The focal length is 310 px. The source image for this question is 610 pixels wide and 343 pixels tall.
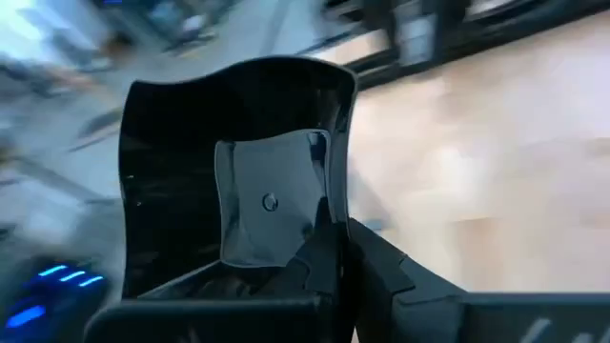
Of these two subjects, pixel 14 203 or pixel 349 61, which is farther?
pixel 14 203

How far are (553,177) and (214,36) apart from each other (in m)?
4.118

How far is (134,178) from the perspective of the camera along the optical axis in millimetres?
152

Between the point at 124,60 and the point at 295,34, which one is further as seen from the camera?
the point at 124,60

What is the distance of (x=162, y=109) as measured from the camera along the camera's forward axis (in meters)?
0.147

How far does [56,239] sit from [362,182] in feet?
11.037

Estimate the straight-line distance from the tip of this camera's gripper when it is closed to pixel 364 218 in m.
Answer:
0.326

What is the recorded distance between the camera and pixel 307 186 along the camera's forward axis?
138 millimetres

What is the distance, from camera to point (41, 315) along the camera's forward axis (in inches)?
70.13

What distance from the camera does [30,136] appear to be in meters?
4.496

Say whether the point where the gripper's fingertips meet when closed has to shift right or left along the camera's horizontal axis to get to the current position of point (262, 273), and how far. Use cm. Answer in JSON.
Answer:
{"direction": "left", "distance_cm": 3.1}

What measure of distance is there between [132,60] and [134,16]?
1.093 m

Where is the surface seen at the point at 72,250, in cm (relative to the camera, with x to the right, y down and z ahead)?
(-181.3, 58.3, 235.9)

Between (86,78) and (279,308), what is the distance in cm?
605.5

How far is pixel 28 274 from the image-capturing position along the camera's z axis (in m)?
1.775

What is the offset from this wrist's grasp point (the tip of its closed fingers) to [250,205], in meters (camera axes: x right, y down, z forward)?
(-0.037, -0.004, 0.038)

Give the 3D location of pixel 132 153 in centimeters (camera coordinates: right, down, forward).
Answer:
(-8.7, -1.0, 15.2)

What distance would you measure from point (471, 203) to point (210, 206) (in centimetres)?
32.1

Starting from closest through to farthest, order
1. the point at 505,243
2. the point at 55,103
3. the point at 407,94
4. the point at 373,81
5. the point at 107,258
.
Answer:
the point at 505,243 < the point at 407,94 < the point at 373,81 < the point at 107,258 < the point at 55,103

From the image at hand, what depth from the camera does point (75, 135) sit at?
4437mm

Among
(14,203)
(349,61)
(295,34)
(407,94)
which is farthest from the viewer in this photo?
(14,203)

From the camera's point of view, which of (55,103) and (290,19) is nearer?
(290,19)

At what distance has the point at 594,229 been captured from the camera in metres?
0.292

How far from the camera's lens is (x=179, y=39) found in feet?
14.009

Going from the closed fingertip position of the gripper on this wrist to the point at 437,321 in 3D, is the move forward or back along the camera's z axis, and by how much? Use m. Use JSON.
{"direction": "back", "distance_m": 0.068}

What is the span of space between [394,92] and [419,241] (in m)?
0.272

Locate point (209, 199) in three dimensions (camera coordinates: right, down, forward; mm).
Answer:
(-49, 12, 154)
